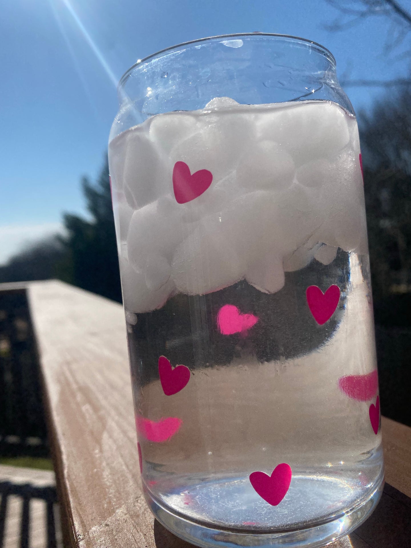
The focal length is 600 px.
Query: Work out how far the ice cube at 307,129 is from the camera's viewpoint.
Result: In camera coordinates, the ice cube at 307,129 has a depth of 16.2 centimeters.
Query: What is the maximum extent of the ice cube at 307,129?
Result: At full length, the ice cube at 307,129 measures close to 2.4 centimeters.
